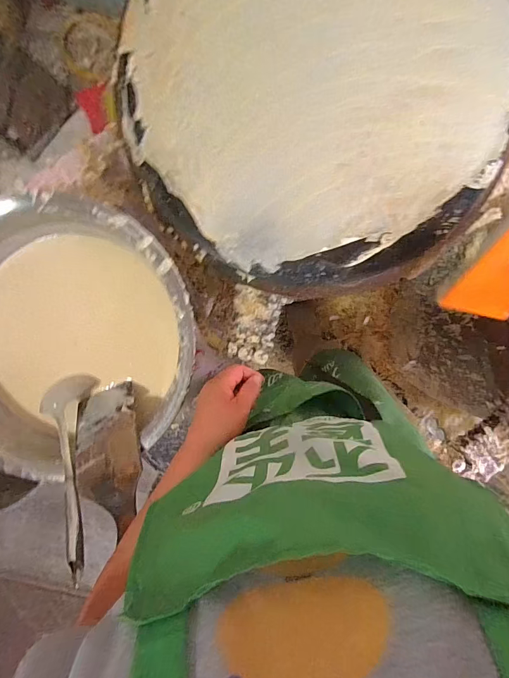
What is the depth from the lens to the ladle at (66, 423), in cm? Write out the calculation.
Edge pixels: (90, 376), (74, 587)
True size parallel to the image plane: about 36.3 cm
Size in pixels = sqrt((90 - 74)^2 + (587 - 376)^2) = 212 px
Focal length: about 370 px
Depth = focal length * true size / size in pixels = 370 * 36.3 / 212 = 63.4 cm
